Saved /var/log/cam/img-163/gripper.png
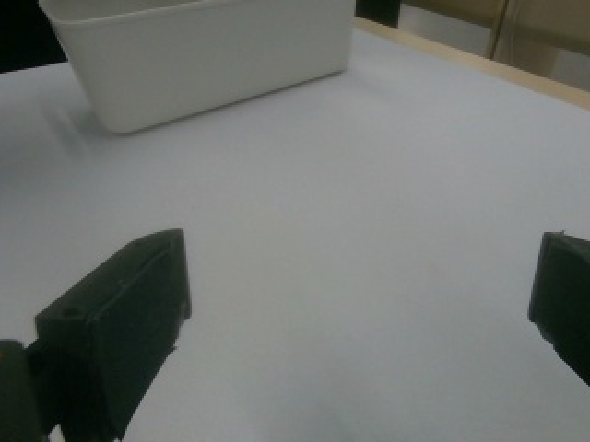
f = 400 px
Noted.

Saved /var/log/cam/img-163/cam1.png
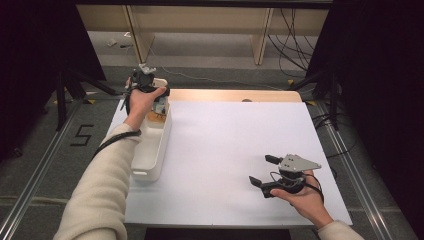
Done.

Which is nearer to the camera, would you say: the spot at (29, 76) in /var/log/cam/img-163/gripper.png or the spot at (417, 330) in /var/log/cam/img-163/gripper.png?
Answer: The spot at (417, 330) in /var/log/cam/img-163/gripper.png
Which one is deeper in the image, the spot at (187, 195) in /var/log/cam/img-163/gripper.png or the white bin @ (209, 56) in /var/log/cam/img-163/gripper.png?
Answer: The white bin @ (209, 56) in /var/log/cam/img-163/gripper.png
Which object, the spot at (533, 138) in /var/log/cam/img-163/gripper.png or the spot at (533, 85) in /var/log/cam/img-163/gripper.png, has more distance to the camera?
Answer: The spot at (533, 85) in /var/log/cam/img-163/gripper.png
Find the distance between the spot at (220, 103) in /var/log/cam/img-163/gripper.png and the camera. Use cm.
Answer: 37.7 centimetres
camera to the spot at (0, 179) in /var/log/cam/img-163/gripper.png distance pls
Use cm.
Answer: 31.1 centimetres
